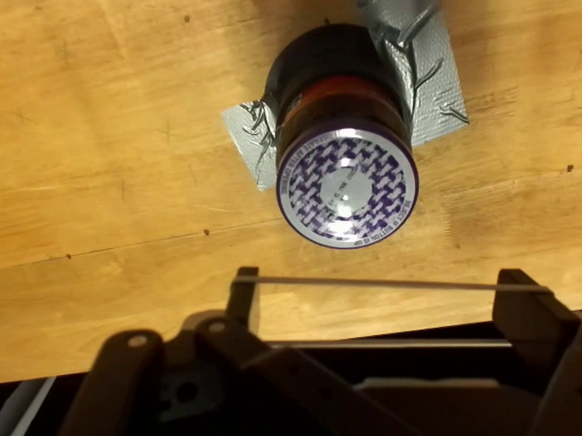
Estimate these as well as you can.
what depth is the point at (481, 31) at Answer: Roughly 290 mm.
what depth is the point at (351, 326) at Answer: Roughly 434 mm.
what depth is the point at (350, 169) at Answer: Roughly 201 mm.
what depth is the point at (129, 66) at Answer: Roughly 317 mm.
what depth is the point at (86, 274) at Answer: Roughly 420 mm.
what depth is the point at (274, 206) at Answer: Roughly 368 mm.
